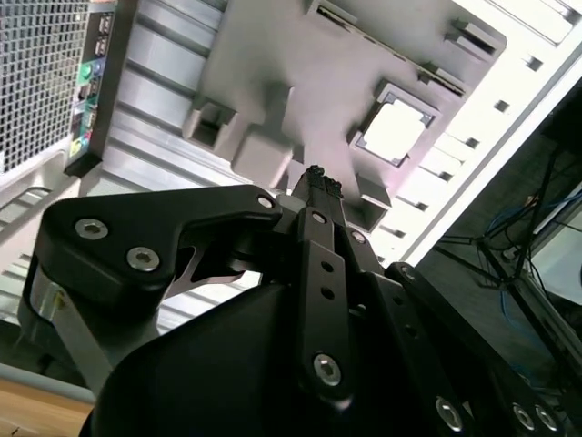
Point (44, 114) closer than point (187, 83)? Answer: Yep
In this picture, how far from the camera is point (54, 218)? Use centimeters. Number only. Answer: 7.2
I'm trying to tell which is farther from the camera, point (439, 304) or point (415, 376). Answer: point (439, 304)
